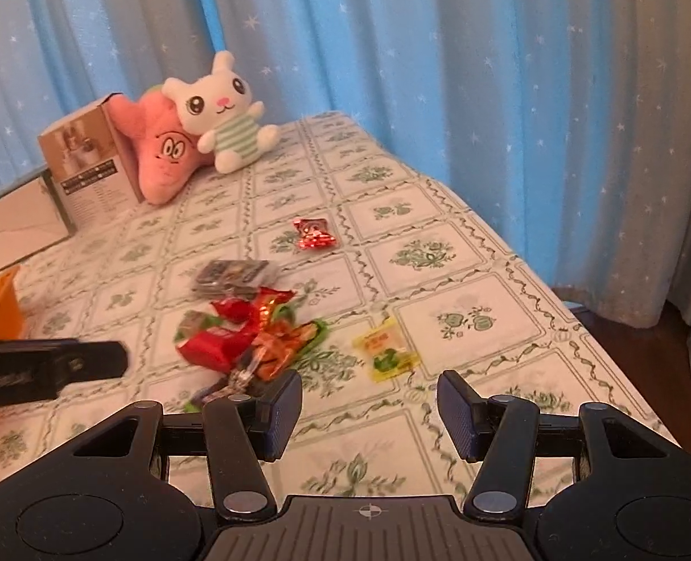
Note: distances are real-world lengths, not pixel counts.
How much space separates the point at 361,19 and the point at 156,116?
439mm

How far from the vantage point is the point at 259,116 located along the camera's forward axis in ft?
2.04

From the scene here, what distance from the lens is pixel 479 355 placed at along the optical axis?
0.26 m

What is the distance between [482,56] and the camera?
720 millimetres

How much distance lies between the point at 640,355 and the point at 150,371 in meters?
1.25

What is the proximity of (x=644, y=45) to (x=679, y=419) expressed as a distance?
93.9 centimetres

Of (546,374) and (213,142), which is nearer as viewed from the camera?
(546,374)

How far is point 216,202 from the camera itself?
54.2 centimetres

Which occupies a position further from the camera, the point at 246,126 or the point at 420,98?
the point at 420,98

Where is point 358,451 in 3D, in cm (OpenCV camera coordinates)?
(0.7, 9.6, 22.5)

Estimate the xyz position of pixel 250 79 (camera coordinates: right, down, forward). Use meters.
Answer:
(-0.188, -0.387, 0.744)

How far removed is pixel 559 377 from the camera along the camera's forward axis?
0.739ft

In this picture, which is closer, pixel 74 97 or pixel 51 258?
pixel 51 258

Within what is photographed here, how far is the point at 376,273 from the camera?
13.77 inches

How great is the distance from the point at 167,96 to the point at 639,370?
1.31 m

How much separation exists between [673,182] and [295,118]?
89.3 cm

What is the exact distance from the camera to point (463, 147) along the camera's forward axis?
2.865ft

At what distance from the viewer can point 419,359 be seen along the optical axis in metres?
0.27

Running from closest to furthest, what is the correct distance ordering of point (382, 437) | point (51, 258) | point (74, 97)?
1. point (382, 437)
2. point (51, 258)
3. point (74, 97)

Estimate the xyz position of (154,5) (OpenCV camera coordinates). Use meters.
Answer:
(-0.373, -0.520, 0.627)

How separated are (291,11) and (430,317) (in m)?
0.67

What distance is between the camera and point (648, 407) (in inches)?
7.38

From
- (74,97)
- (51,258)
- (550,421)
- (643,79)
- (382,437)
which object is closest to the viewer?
(550,421)
